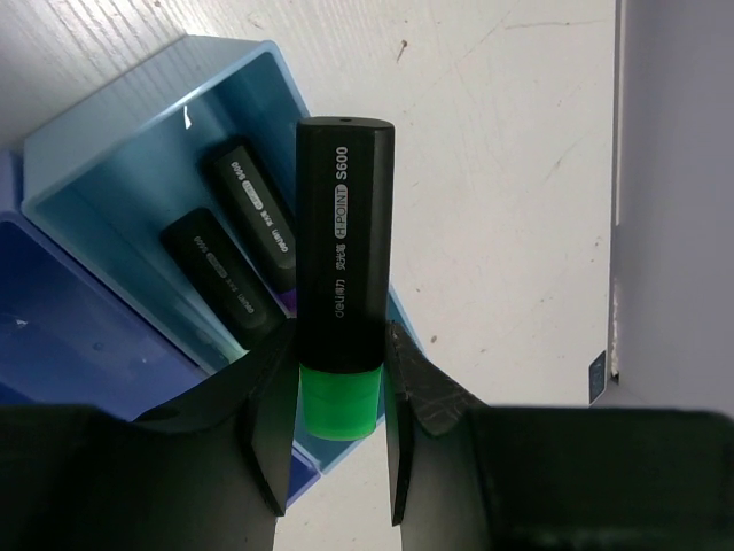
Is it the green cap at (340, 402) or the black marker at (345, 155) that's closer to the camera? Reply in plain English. Weighing the green cap at (340, 402) against the black marker at (345, 155) for camera distance, the nearer is the black marker.
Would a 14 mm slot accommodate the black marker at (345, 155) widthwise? no
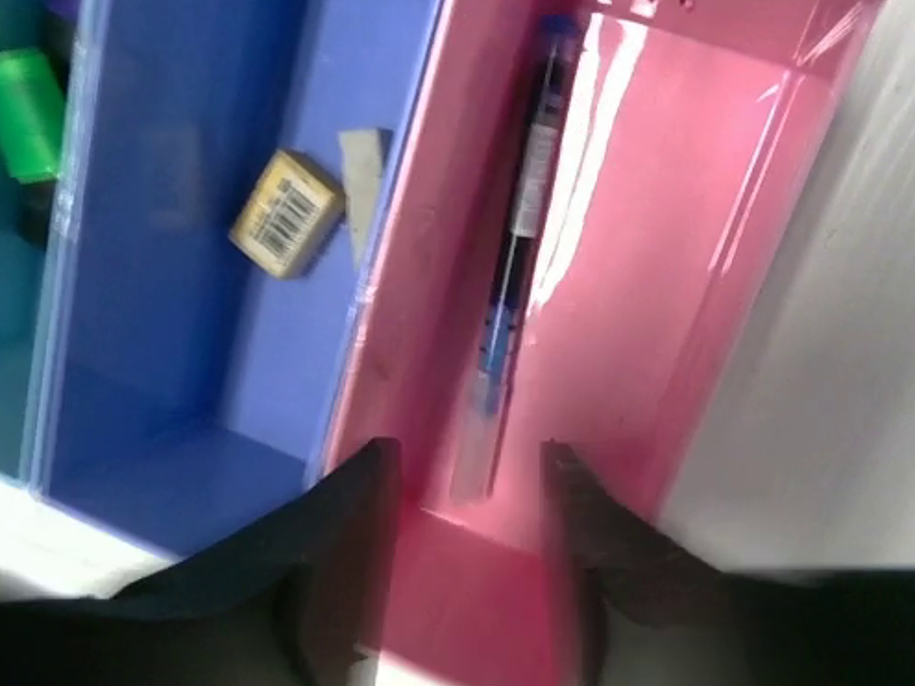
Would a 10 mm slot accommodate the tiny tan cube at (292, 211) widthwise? no
